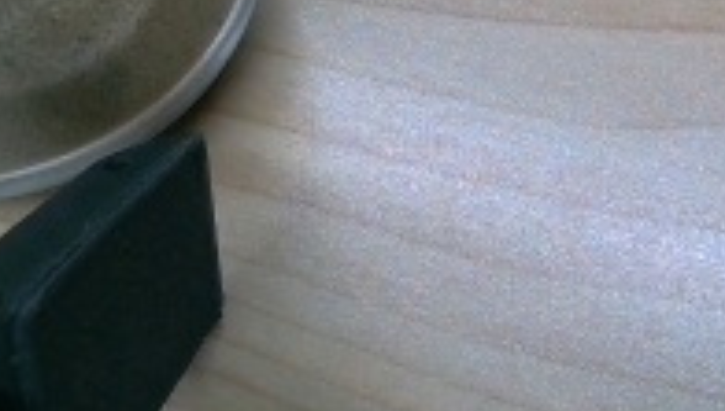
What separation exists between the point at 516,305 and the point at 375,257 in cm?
2.4

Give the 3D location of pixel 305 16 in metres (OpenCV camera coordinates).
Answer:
(-0.011, -0.036, 0.154)

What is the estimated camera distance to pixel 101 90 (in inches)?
5.02

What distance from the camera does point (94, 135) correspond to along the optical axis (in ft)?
0.441

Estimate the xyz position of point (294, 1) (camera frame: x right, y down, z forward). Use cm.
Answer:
(-1.3, -3.9, 15.6)

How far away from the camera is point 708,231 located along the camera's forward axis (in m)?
0.126

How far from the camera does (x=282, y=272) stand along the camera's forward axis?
138mm

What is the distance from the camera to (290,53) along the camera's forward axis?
0.152 m

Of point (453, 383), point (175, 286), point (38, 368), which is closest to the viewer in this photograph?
point (38, 368)

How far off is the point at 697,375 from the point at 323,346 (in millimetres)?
58

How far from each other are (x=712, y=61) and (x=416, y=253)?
0.063 meters

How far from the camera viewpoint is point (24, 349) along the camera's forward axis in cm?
6.6

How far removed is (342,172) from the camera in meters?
0.142

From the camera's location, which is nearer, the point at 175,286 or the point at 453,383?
the point at 175,286

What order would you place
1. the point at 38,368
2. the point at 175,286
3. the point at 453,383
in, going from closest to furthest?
the point at 38,368
the point at 175,286
the point at 453,383

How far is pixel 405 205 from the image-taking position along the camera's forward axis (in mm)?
138

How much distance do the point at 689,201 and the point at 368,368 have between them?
5.9 cm

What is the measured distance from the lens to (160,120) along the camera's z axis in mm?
139

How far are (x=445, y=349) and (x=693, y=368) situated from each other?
3.8 centimetres

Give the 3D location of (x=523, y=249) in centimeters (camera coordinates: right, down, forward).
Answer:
(2.7, 0.7, 13.2)

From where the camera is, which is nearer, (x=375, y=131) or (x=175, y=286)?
(x=175, y=286)

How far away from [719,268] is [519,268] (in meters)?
0.032

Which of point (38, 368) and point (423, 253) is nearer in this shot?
point (38, 368)
